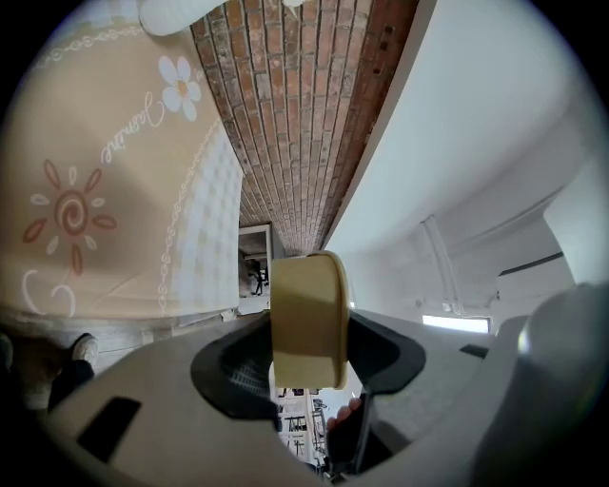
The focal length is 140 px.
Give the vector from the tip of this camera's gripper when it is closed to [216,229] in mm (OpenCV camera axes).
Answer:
(-264, -90, 260)

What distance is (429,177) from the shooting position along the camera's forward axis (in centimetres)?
85.6

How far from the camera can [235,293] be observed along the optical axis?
43.1 cm

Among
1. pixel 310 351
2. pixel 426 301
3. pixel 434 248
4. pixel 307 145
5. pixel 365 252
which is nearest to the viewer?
pixel 310 351

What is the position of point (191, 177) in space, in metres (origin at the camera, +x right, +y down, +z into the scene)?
(-0.265, -0.151, 0.264)

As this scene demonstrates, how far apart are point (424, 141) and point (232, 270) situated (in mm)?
1116

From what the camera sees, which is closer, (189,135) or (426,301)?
(189,135)

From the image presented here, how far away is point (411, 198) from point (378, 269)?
250.6 centimetres

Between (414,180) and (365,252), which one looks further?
(365,252)

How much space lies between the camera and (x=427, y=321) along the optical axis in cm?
187.3

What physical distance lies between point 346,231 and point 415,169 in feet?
3.423

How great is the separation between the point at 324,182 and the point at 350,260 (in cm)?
270.7

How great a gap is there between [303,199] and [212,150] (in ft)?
2.977

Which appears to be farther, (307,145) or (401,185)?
(401,185)

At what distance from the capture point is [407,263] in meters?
2.529

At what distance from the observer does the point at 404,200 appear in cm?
116.2

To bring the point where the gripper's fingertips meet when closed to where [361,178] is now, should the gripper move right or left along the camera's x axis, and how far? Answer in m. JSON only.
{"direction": "right", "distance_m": 0.349}

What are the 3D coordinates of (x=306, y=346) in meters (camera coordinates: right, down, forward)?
(0.000, 0.073, 0.088)

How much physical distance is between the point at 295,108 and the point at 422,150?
0.749 m

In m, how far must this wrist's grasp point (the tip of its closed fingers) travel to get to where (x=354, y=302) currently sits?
3.384

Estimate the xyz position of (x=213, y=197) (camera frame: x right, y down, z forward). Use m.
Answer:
(-0.269, -0.132, 0.366)

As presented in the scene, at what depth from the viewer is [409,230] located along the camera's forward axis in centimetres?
207.3

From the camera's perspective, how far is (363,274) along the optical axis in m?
3.252

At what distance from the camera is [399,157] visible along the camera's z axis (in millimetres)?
685

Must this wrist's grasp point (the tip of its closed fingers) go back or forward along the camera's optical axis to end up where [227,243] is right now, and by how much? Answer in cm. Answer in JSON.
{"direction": "forward", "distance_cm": 32.2}

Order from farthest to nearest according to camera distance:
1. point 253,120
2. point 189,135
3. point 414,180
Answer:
point 414,180, point 253,120, point 189,135

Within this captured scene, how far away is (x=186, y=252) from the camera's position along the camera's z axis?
240mm
